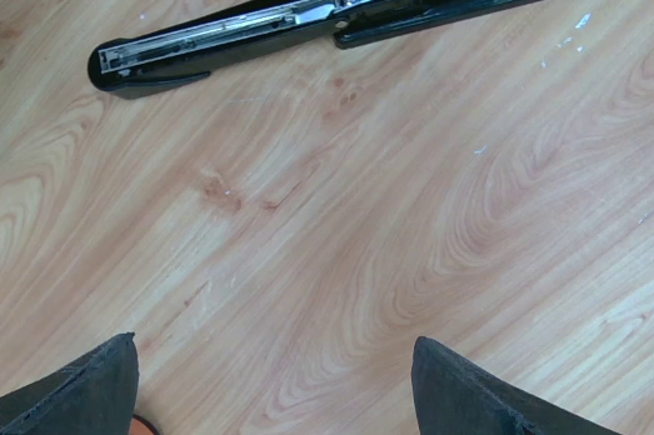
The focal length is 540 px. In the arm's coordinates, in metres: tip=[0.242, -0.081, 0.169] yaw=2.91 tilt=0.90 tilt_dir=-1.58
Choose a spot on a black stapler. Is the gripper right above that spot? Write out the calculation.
Black stapler: at (367, 9)
Going straight down, the gripper lands at: (348, 308)
Gap right in the image ~ 0.010 m
Gap up in the image ~ 0.153 m
Image right, in the arm's axes = (cos(yaw), sin(yaw)) = (cos(2.91), sin(2.91)) = (-0.973, 0.230)
Image up, in the arm's axes = (-sin(yaw), cos(yaw)) = (-0.230, -0.973)
Move = gap right * image right + gap up * image up = 0.010 * (-0.973, 0.230) + 0.153 * (-0.230, -0.973) = (-0.045, -0.147) m
Target = tip + move = (0.242, -0.081) + (-0.045, -0.147) = (0.197, -0.228) m
Distance to move = sqrt((-0.045)**2 + (-0.147)**2) = 0.154 m
Lined up (within 0.02 m)? 0.154 >= 0.02, so no
